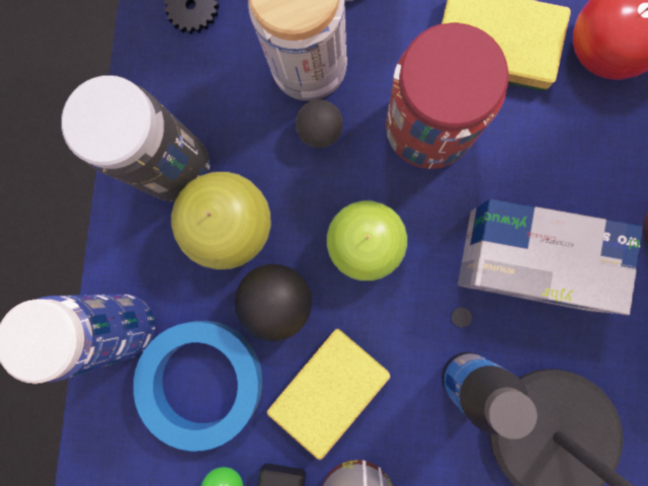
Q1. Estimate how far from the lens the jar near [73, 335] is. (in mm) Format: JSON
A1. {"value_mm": 366}

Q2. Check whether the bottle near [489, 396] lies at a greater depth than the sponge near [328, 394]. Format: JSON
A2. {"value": false}

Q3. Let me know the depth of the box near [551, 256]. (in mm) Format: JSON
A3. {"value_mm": 423}

